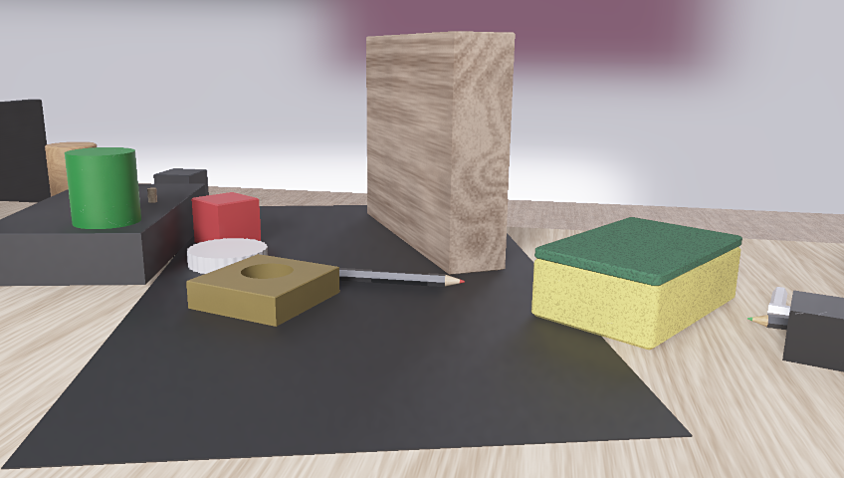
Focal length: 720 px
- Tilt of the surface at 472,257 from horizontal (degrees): 90°
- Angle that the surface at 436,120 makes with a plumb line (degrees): 0°
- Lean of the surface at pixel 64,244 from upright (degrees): 0°
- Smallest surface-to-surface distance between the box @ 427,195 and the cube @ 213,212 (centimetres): 10.7 cm
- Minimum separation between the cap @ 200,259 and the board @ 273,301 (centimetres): 1.7 cm
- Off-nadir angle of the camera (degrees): 76°
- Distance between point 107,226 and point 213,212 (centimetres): 8.5 cm
